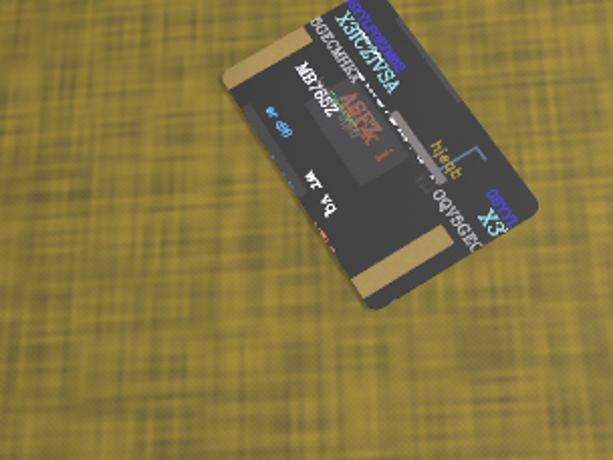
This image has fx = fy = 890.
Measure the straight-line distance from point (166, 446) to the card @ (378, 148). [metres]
0.099 metres

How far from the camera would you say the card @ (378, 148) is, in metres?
0.251 metres

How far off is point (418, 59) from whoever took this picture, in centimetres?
25.9 centimetres

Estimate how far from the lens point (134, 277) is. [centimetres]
24.8 centimetres

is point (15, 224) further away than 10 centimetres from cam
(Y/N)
Y

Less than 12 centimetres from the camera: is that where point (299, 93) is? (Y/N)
N

